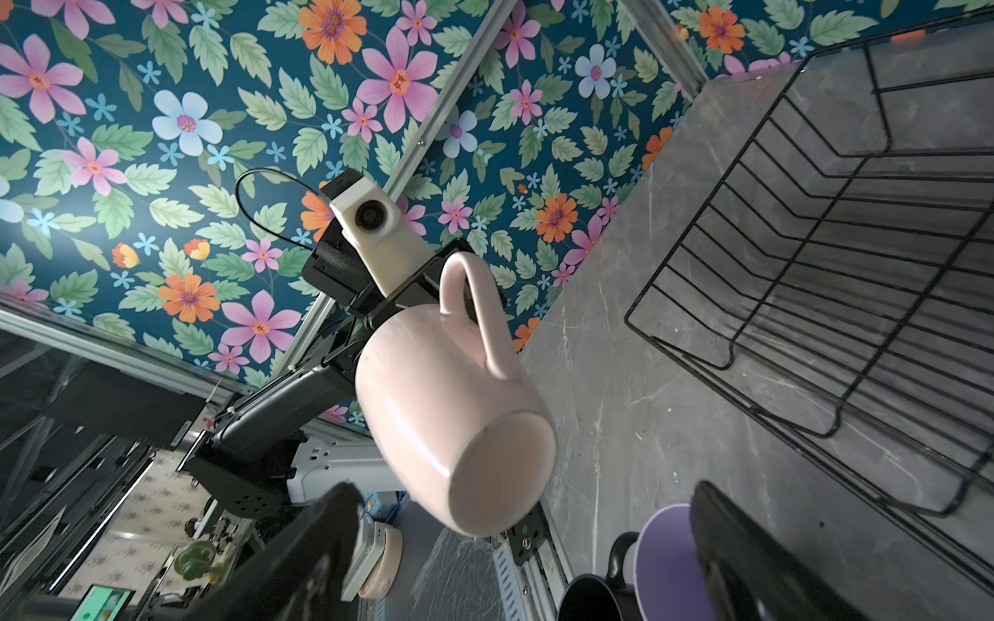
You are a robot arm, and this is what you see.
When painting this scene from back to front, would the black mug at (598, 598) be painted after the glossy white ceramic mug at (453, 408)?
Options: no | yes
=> no
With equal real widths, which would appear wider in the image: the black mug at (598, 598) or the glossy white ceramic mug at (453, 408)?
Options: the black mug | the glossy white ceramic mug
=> the glossy white ceramic mug
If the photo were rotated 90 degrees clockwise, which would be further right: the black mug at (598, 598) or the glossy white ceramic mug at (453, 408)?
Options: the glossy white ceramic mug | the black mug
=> the glossy white ceramic mug
